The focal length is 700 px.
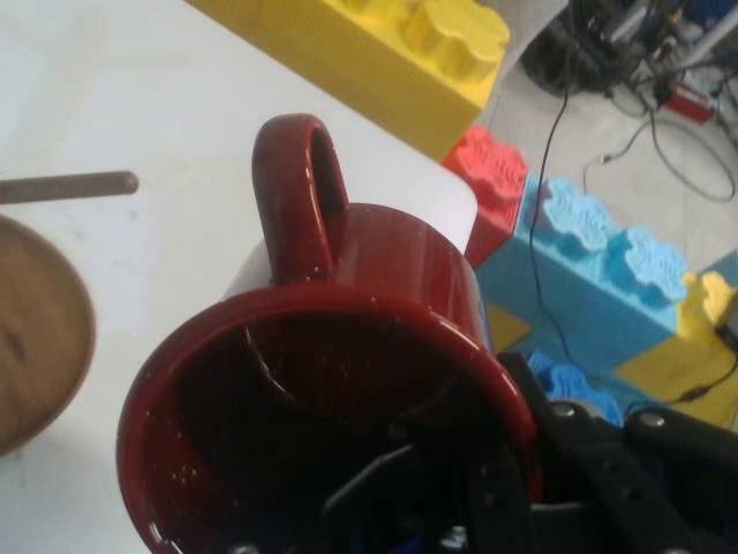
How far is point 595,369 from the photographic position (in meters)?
1.148

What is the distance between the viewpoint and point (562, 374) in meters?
0.840

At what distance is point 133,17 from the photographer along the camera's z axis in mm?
545

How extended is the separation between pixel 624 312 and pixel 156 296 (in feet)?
2.587

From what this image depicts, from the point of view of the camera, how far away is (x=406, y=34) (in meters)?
0.861

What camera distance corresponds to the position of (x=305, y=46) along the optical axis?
2.821ft

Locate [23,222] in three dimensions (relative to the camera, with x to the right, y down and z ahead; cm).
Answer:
(-20.5, -3.2, 41.7)

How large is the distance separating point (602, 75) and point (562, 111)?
13.7 cm

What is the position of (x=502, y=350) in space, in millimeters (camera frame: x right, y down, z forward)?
(227, 128, 1199)

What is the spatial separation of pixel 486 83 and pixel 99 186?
2.275 ft

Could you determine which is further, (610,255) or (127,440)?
(610,255)

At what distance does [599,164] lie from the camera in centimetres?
175.2

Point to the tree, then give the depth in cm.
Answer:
(69, 186), 26.9 cm

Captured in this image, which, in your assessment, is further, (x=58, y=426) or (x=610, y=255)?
(x=610, y=255)

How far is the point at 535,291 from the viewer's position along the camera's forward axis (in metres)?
1.067

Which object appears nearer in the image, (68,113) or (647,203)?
(68,113)

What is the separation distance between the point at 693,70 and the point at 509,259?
1512 mm

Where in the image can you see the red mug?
(345,382)

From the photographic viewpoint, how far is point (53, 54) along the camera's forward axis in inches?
19.37
